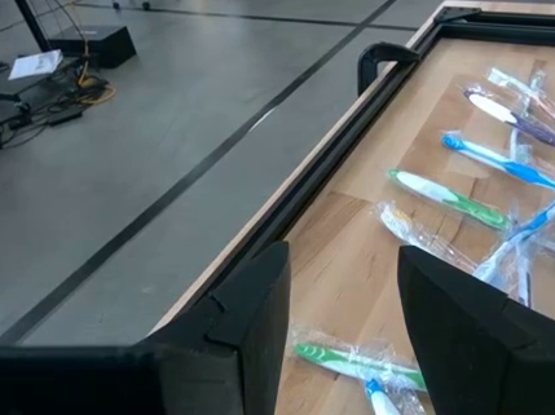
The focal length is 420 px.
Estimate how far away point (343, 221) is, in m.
0.370
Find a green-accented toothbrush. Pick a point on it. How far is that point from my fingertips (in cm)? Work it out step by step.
Where the fingertips would meet: pixel (345, 260), depth: about 11.0 cm
Green-accented toothbrush: pixel (422, 185), depth: about 37.8 cm
Forward = object depth - fingertip depth = 37.8 - 11.0 = 26.8 cm
Right of the fingertips: about 9.4 cm
Down from the fingertips: about -2.1 cm
Straight-line distance = sqrt(forward^2 + right^2 + down^2) = sqrt(26.8^2 + 9.4^2 + (-2.1)^2) = 28.5 cm
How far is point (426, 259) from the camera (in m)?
0.095
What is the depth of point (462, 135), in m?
0.447
